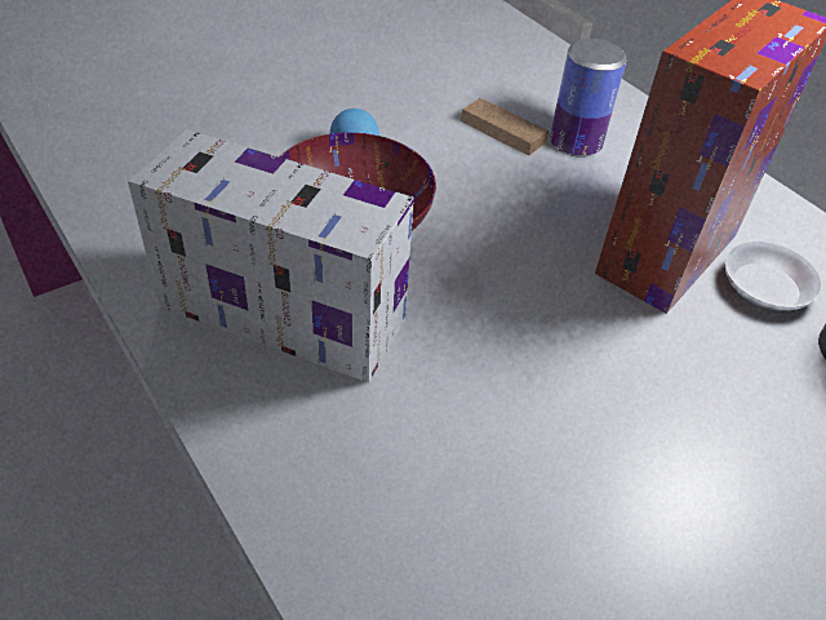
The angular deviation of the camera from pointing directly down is 43 deg.
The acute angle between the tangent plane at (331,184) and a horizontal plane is 0 deg.
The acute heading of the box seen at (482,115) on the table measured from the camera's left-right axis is 40 deg.
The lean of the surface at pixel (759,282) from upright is 90 deg.
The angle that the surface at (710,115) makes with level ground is 90 deg.
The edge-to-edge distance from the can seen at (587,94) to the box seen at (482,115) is 0.2 in.
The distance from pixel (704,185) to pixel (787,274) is 8.5 in.
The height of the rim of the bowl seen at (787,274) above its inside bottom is 0.7 in.
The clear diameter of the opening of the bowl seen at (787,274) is 3.6 in.
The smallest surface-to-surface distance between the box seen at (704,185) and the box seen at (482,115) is 6.5 in.
